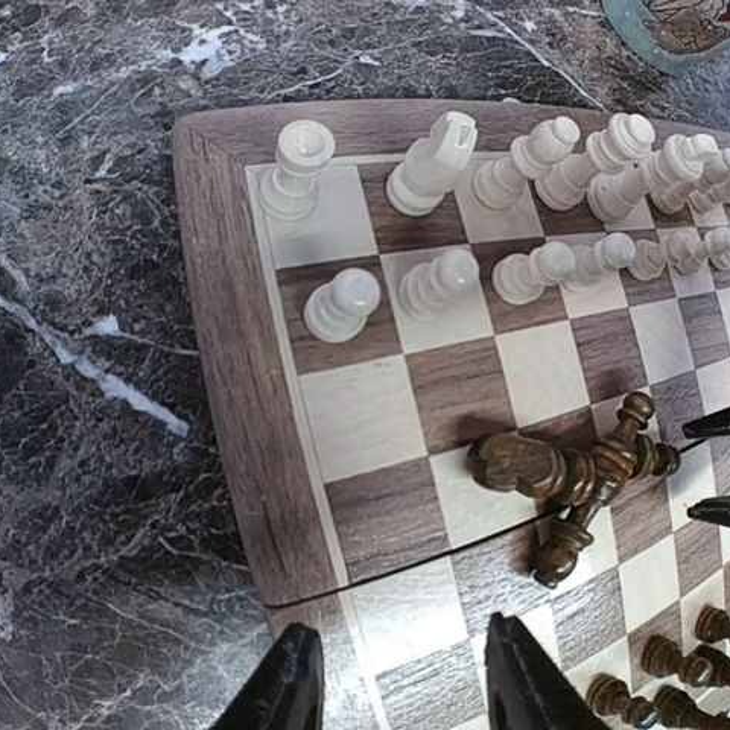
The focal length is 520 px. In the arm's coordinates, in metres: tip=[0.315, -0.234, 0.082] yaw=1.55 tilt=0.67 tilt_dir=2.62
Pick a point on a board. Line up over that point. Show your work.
Board: pixel (370, 531)
Going straight down, the gripper lands at: (347, 591)
Gap right in the picture: about 0.007 m
Gap up in the picture: about 0.016 m
Picture right, in the arm's axes = (cos(yaw), sin(yaw)) = (cos(1.55), sin(1.55)) = (0.021, 1.000)
Picture up, in the arm's axes = (-sin(yaw), cos(yaw)) = (-1.000, 0.021)
Move = gap right * picture right + gap up * picture up = 0.007 * (0.021, 1.000) + 0.016 * (-1.000, 0.021) = (-0.016, 0.007) m
New position = tip + move = (0.315, -0.234) + (-0.016, 0.007) = (0.299, -0.227) m
Length of the move = sqrt((-0.016)^2 + 0.007^2) = 0.017 m
Lined up already (within 0.02 m)? 0.017 < 0.02, so yes
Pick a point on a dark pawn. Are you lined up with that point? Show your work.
Dark pawn: pixel (610, 698)
Going straight down, the gripper lands at: (347, 591)
Gap right in the picture: about 0.090 m
Gap up in the picture: about -0.053 m
Picture right, in the arm's axes = (cos(yaw), sin(yaw)) = (cos(1.55), sin(1.55)) = (0.021, 1.000)
Picture up, in the arm's axes = (-sin(yaw), cos(yaw)) = (-1.000, 0.021)
Move = gap right * picture right + gap up * picture up = 0.090 * (0.021, 1.000) + (-0.053) * (-1.000, 0.021) = (0.055, 0.089) m
New position = tip + move = (0.315, -0.234) + (0.055, 0.089) = (0.370, -0.145) m
Length of the move = sqrt(0.055^2 + 0.089^2) = 0.105 m
Lined up (within 0.02 m)? 0.105 >= 0.02, so no
